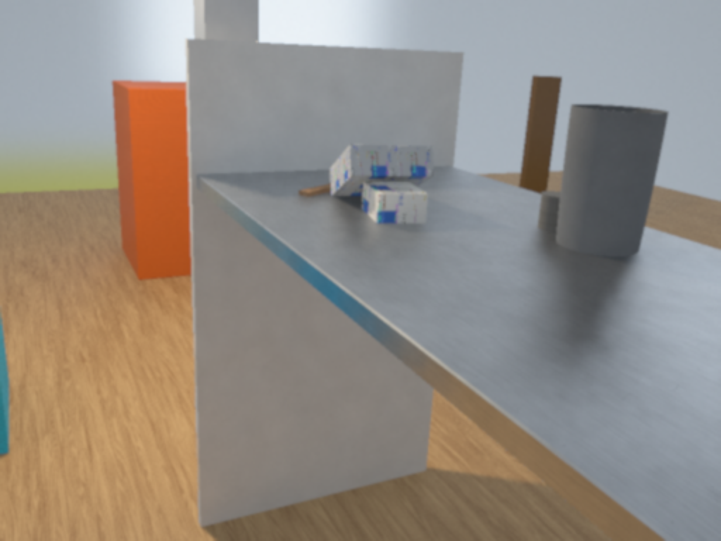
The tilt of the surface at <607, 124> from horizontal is 90 degrees.
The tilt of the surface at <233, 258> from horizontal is 90 degrees.
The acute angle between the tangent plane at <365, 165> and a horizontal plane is 66 degrees.
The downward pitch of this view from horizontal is 18 degrees.
